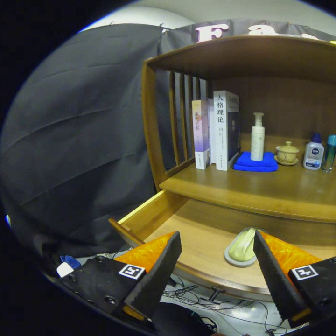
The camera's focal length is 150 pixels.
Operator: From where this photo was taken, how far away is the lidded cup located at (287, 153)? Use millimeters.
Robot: 349mm
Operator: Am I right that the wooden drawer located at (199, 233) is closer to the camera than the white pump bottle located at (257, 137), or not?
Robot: yep
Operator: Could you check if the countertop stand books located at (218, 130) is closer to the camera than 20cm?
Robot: nope
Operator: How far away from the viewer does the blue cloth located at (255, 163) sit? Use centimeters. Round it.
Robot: 38cm
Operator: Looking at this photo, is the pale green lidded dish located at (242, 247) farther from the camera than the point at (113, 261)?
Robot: yep
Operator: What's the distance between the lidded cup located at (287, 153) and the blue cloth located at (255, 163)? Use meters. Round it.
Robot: 0.11m
